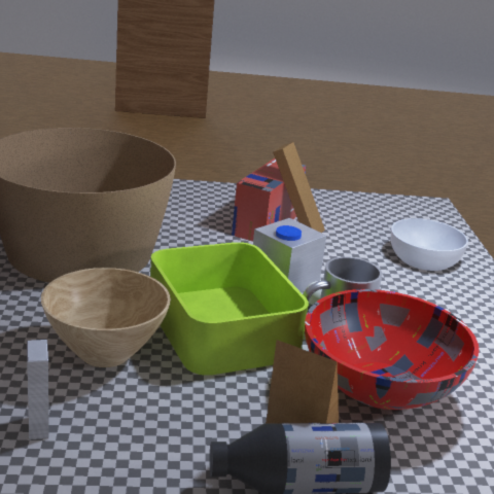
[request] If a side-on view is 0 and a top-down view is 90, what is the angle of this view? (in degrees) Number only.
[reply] 25
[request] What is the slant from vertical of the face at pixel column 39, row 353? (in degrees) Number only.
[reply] 90
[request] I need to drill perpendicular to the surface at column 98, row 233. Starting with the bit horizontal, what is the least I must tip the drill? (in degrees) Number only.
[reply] 11
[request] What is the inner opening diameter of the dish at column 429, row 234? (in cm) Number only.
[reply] 11
